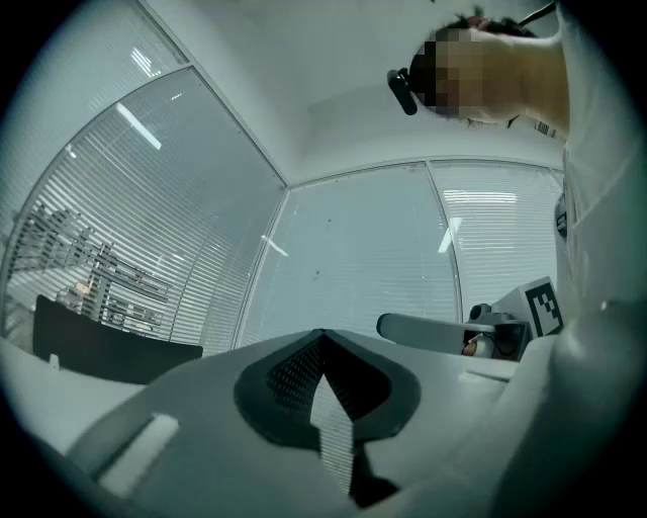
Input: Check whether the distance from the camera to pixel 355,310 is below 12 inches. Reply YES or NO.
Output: NO.
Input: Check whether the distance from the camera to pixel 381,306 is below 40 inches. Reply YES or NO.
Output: YES.
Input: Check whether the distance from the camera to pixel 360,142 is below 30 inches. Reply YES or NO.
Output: NO.
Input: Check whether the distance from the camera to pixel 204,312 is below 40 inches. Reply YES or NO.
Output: YES.
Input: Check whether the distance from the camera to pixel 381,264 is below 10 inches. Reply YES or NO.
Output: NO.
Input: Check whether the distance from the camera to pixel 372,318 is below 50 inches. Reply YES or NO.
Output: YES.
